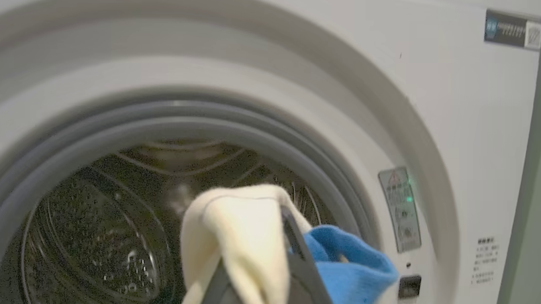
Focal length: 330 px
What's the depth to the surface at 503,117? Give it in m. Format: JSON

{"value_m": 0.271}

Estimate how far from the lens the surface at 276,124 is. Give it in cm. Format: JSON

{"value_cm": 23.3}

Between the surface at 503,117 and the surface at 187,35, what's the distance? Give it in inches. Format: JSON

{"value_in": 10.3}

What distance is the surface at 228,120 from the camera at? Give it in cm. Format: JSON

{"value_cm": 23.0}

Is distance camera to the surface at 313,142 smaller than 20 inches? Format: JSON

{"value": true}

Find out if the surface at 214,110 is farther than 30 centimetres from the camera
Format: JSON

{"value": false}

